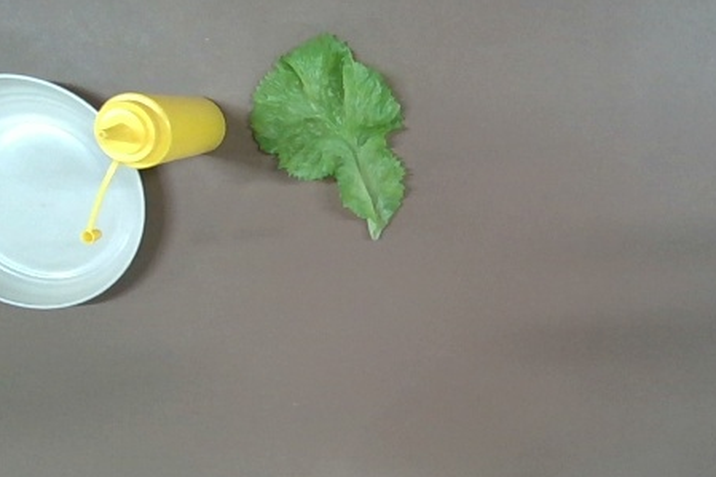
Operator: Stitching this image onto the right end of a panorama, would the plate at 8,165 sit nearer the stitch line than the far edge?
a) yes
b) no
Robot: a
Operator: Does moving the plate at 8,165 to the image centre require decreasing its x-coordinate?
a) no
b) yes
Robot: a
